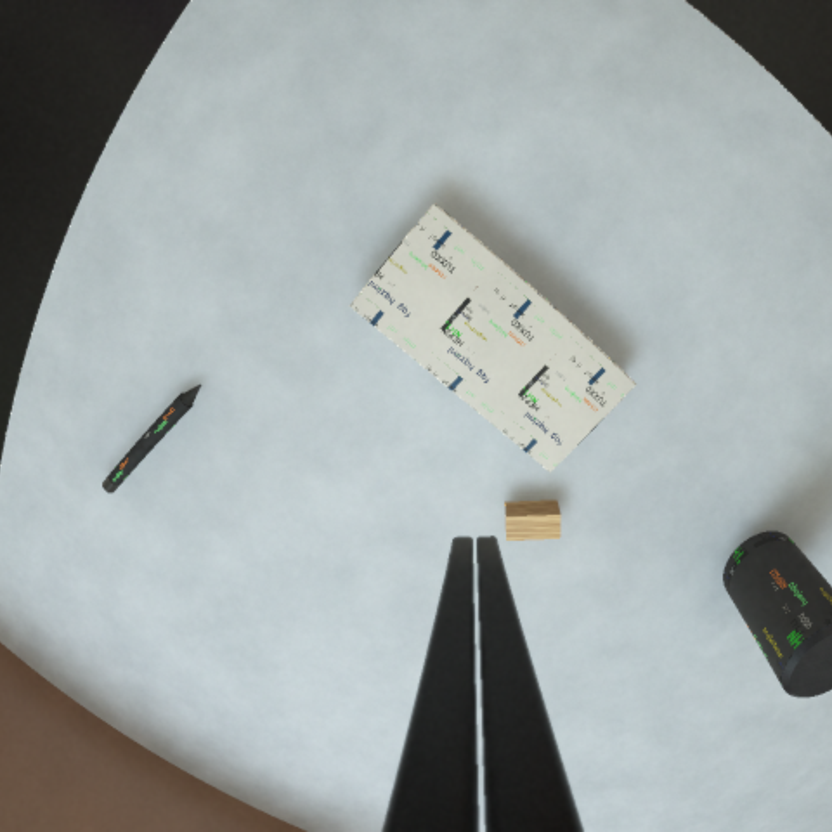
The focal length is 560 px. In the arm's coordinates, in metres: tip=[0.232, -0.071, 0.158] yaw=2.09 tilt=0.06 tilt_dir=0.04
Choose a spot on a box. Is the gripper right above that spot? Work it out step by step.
Box: at (493, 338)
Where the gripper would land: (479, 347)
Error right in the picture ~ 0.007 m
Error up in the picture ~ 0.005 m
Picture right, in the arm's axes = (cos(yaw), sin(yaw)) = (cos(2.09), sin(2.09)) = (-0.496, 0.868)
Picture up, in the arm's axes = (-sin(yaw), cos(yaw)) = (-0.868, -0.496)
Move = error right * picture right + error up * picture up = 0.007 * (-0.496, 0.868) + 0.005 * (-0.868, -0.496) = (-0.008, 0.004) m
Goal = tip + move = (0.232, -0.071) + (-0.008, 0.004) = (0.224, -0.067) m
Length of the move = sqrt((-0.008)**2 + 0.004**2) = 0.009 m
Lined up (within 0.02 m)? 0.009 < 0.02, so yes
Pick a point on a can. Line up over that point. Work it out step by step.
Can: at (794, 614)
Where the gripper would land: (479, 347)
Error right in the picture ~ 0.197 m
Error up in the picture ~ -0.153 m
Picture right, in the arm's axes = (cos(yaw), sin(yaw)) = (cos(2.09), sin(2.09)) = (-0.496, 0.868)
Picture up, in the arm's axes = (-sin(yaw), cos(yaw)) = (-0.868, -0.496)
Move = error right * picture right + error up * picture up = 0.197 * (-0.496, 0.868) + (-0.153) * (-0.868, -0.496) = (0.035, 0.247) m
Goal = tip + move = (0.232, -0.071) + (0.035, 0.247) = (0.267, 0.176) m
Length of the move = sqrt(0.035**2 + 0.247**2) = 0.249 m
Already lined up (within 0.02 m)? 0.249 >= 0.02, so no
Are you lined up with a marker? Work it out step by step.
Marker: at (149, 439)
Where the gripper would land: (479, 347)
Error right in the picture ~ -0.236 m
Error up in the picture ~ -0.060 m
Picture right, in the arm's axes = (cos(yaw), sin(yaw)) = (cos(2.09), sin(2.09)) = (-0.496, 0.868)
Picture up, in the arm's axes = (-sin(yaw), cos(yaw)) = (-0.868, -0.496)
Move = error right * picture right + error up * picture up = -0.236 * (-0.496, 0.868) + (-0.060) * (-0.868, -0.496) = (0.169, -0.175) m
Goal = tip + move = (0.232, -0.071) + (0.169, -0.175) = (0.401, -0.246) m
Length of the move = sqrt(0.169**2 + (-0.175)**2) = 0.243 m
Lined up (within 0.02 m)? 0.243 >= 0.02, so no
